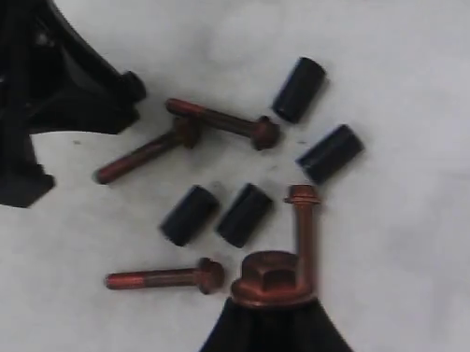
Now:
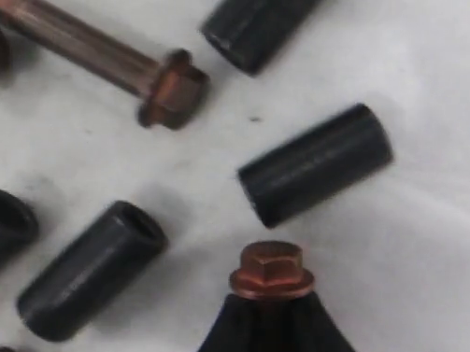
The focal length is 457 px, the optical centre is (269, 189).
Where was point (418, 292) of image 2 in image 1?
[390, 208]
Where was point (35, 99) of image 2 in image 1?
[212, 149]
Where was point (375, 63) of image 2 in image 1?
[351, 110]
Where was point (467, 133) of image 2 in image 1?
[400, 131]
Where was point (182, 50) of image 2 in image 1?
[265, 116]
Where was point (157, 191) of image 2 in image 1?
[263, 180]
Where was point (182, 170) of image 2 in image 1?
[273, 169]
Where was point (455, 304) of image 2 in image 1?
[411, 212]
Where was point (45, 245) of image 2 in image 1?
[217, 211]
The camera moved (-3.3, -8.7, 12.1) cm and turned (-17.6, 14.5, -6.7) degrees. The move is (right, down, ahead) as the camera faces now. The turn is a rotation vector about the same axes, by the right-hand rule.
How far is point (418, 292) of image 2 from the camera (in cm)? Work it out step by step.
Match in image 1: (390, 208)
Lens distortion: small
Without the rotation = (390, 208) rotated by (17.6, -14.5, 6.7) degrees = (278, 73)
Shift in y = 73 - 292 = -219 px
Pixels from centre = 73 - 189 = -116 px
Depth = (focal length · move down - pixels from centre · move ahead) / shift = (457 · (-8.7) - (-116) · 12.1) / (-219) = (-3975.9 - (-1403.6)) / (-219) = -2572.3 / (-219) = 11.7 cm
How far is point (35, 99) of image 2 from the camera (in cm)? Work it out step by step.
Match in image 1: (212, 149)
Lens distortion: small
Without the rotation = (212, 149) rotated by (17.6, -14.5, 6.7) degrees = (92, -25)
Shift in y = -25 - 99 = -124 px
Pixels from centre = -25 - 189 = -214 px
Depth = (focal length · move down - pixels from centre · move ahead) / shift = (457 · (-8.7) - (-214) · 12.1) / (-124) = (-3975.9 - (-2589.4)) / (-124) = -1386.5 / (-124) = 11.2 cm
